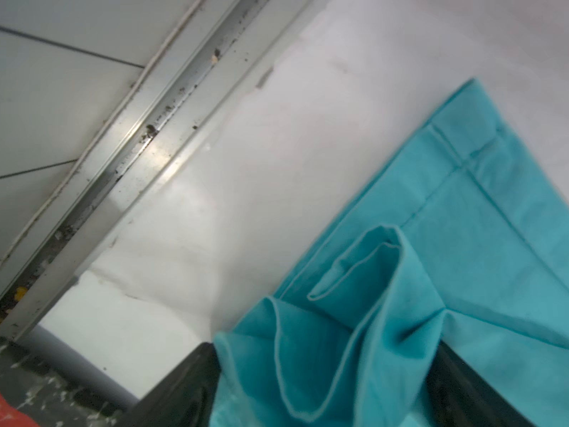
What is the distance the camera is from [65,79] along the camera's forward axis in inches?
3.42

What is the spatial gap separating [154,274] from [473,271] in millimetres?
114

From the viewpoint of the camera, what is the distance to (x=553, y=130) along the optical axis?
2.42 inches

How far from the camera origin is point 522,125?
0.063 m

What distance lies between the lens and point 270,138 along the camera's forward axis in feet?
0.246

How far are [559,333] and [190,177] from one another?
13.8 centimetres

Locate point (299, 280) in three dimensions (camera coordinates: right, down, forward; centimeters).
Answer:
(0.6, 2.2, 8.4)

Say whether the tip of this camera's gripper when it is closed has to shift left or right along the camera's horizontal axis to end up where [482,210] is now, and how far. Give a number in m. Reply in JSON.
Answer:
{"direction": "right", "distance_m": 0.050}

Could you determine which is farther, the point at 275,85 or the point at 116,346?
the point at 116,346

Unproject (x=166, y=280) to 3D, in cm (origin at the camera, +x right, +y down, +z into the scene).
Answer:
(-4.3, 2.4, 9.6)

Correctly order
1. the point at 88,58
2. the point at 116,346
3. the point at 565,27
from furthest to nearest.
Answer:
the point at 116,346 > the point at 88,58 > the point at 565,27

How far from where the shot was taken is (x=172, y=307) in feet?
0.326

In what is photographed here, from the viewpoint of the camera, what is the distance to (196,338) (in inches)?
4.04

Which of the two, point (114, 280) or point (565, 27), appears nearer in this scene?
point (565, 27)

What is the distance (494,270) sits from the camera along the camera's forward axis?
0.073 meters

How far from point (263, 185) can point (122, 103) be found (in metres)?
0.085

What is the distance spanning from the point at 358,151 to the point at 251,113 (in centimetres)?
3.4

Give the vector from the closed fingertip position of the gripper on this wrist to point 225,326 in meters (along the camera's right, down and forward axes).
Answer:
(-0.035, -0.009, 0.004)

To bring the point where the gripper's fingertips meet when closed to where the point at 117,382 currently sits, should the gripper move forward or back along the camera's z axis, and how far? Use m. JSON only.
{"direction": "forward", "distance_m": 0.022}

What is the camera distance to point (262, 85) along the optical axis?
0.071m

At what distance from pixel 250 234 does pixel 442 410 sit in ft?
0.274

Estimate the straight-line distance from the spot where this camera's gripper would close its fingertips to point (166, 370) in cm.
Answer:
6.5

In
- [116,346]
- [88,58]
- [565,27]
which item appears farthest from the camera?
[116,346]

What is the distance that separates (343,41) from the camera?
0.064 metres

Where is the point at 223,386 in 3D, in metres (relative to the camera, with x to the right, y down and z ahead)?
(-0.021, 0.057, 0.087)

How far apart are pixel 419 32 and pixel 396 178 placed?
0.037 m

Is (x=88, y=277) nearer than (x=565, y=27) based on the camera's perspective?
No
